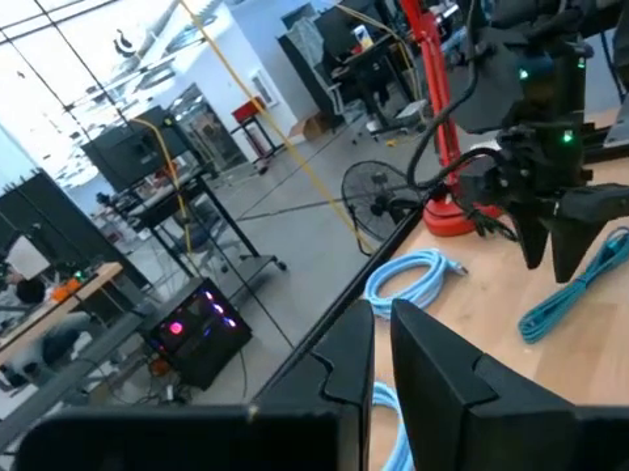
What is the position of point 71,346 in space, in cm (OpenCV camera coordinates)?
(-176.5, 80.7, 315.6)

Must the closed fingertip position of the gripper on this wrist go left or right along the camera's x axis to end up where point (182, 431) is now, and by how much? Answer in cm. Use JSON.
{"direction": "left", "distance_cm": 2.7}

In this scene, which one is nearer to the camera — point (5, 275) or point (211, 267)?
point (5, 275)

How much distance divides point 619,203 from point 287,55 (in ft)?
20.380

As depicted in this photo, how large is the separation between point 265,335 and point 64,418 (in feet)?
9.801

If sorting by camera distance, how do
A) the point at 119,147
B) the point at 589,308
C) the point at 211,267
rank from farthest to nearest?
the point at 211,267 > the point at 119,147 > the point at 589,308

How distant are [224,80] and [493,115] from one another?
5714 mm

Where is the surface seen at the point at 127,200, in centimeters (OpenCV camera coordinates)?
(-130.5, -24.3, 304.4)

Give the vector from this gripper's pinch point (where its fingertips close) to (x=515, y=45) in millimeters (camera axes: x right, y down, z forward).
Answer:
(141, -169, 213)

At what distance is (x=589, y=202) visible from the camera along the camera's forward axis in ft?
1.029

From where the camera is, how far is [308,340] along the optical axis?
0.615 m

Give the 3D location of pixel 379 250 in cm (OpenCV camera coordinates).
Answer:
(11.0, 2.6, 71.5)

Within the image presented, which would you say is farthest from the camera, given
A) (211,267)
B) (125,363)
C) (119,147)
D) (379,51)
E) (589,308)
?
(379,51)

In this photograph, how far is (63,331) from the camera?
10.251 feet

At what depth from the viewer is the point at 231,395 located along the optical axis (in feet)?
8.308

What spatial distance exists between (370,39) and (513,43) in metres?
5.400

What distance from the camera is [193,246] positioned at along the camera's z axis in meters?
3.520

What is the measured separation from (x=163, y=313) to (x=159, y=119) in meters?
1.343

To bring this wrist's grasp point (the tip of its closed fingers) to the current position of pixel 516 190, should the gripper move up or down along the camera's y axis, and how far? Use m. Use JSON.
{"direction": "up", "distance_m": 0.060}

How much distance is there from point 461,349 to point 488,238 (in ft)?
1.866

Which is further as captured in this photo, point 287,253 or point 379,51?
point 379,51

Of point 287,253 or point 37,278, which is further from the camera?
point 287,253

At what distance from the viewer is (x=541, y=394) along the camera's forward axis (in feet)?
0.191

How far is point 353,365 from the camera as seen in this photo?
0.229 ft

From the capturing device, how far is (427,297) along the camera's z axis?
0.551m

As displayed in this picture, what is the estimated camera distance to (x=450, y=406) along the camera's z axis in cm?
6.2

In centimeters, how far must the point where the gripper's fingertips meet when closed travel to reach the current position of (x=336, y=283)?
287.4
